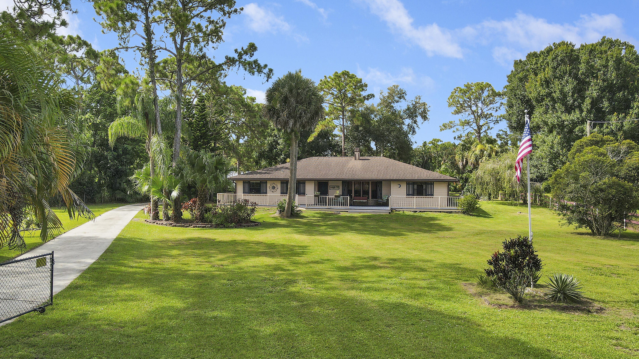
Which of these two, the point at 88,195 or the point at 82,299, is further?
the point at 88,195

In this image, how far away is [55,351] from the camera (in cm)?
500

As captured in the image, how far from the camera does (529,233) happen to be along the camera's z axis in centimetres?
893

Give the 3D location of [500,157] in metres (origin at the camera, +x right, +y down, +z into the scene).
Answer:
(17.99, -2.20, 34.41)

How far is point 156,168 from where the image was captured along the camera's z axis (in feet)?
63.7

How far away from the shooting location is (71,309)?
21.4 feet

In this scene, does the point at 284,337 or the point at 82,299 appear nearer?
the point at 284,337

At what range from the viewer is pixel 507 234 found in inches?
718

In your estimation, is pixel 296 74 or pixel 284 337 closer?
pixel 284 337

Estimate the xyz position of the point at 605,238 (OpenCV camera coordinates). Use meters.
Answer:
(14.47, 2.98, 17.58)

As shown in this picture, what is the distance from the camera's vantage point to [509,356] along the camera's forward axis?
5.20 metres

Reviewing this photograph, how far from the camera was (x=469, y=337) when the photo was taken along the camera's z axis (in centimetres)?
580

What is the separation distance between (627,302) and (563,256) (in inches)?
215

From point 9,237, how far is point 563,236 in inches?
862

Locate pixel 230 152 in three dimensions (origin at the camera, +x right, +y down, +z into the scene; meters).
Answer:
(-12.14, -3.67, 47.47)

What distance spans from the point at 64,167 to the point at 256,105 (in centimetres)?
3974

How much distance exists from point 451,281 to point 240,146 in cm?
4505

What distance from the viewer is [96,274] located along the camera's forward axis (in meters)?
8.91

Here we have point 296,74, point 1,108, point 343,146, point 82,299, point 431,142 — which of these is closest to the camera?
point 1,108

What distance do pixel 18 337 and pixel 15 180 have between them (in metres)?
2.44

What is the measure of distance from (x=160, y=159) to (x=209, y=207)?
3.80 meters

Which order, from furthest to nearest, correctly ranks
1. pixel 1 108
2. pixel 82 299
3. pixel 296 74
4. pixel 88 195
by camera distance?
pixel 88 195
pixel 296 74
pixel 82 299
pixel 1 108

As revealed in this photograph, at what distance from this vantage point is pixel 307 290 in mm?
8227
